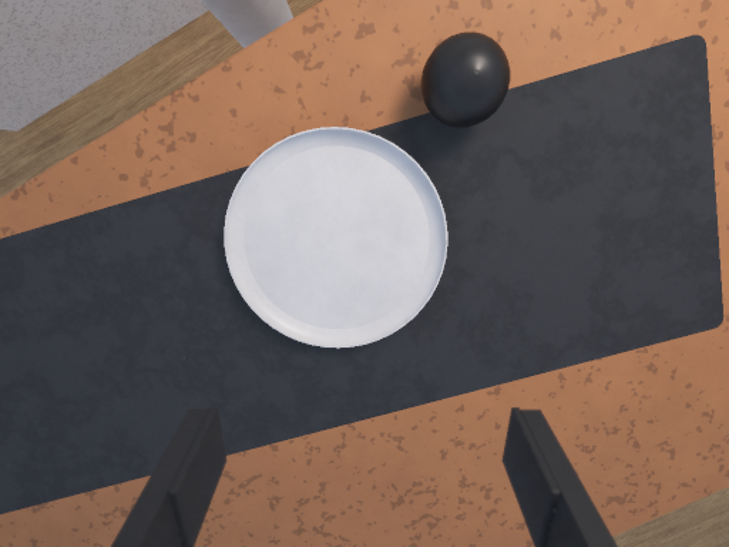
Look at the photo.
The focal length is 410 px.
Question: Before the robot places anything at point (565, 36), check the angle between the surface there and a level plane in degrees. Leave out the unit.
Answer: 0

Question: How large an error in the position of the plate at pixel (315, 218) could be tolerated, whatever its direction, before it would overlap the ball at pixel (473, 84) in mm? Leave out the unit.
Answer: 30

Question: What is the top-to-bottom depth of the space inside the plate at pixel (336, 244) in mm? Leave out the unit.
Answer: 10

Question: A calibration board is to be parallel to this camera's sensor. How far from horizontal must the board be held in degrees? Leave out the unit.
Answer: 14

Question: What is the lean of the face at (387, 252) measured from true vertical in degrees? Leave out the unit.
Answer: 90

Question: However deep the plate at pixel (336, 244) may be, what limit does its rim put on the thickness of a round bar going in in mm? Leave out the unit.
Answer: 166

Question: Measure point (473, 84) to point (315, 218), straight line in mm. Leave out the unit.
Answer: 143

